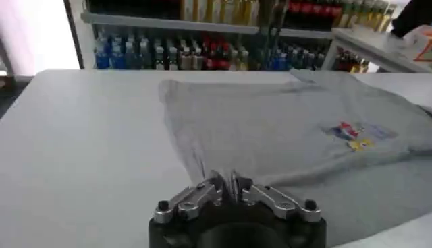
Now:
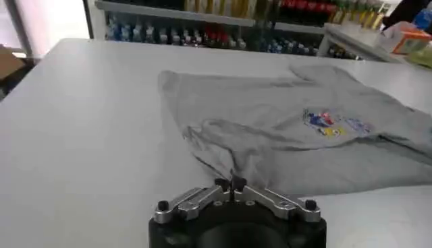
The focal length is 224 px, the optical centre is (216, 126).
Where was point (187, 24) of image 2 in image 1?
[185, 34]
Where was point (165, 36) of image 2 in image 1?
[161, 49]
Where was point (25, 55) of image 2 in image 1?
[6, 73]
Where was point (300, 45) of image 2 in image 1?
[304, 51]
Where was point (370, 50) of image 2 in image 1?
[389, 57]
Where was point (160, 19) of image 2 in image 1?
[155, 30]
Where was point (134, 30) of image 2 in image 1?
[126, 43]
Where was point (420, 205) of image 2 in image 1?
out of view
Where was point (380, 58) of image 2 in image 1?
[402, 66]
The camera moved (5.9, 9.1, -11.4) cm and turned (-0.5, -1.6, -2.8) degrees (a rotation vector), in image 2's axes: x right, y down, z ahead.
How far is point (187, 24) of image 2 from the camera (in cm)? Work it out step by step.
In image 1: (185, 34)
Lens distortion: small
Corrected for the turn = (185, 34) rotated by (0.5, 1.6, 2.8) degrees = (196, 31)
Disparity in x = 196 - 187 = 9 px, too small to triangulate
Estimated depth ≈ 146.5 cm
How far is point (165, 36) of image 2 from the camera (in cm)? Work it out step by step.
In image 1: (161, 49)
Lens distortion: small
Corrected for the turn = (161, 49) rotated by (0.5, 1.6, 2.8) degrees = (171, 45)
Disparity in y = 45 - 36 = 9 px, too small to triangulate
Estimated depth ≈ 130.2 cm
